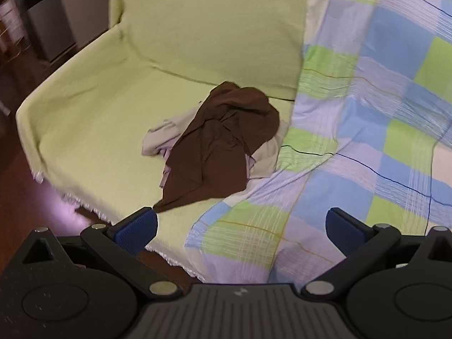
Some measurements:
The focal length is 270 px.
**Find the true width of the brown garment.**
approximately 6.8 inches

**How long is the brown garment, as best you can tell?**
approximately 12.5 inches

